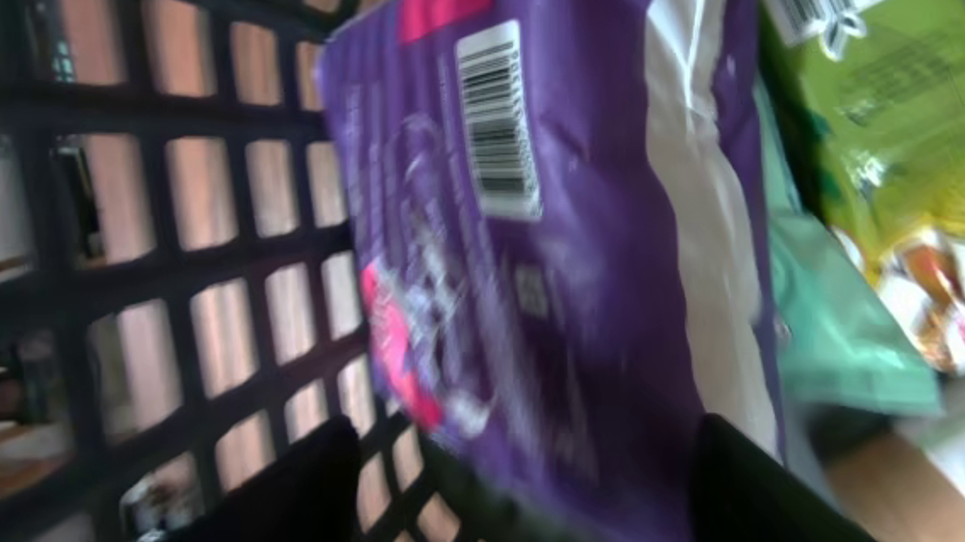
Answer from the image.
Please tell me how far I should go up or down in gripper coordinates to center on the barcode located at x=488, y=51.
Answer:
up: 0.061 m
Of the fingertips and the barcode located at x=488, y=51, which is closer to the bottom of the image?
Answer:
the fingertips
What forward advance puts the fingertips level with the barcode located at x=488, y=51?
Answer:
0.030 m
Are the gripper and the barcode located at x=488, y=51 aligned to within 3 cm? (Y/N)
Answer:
N
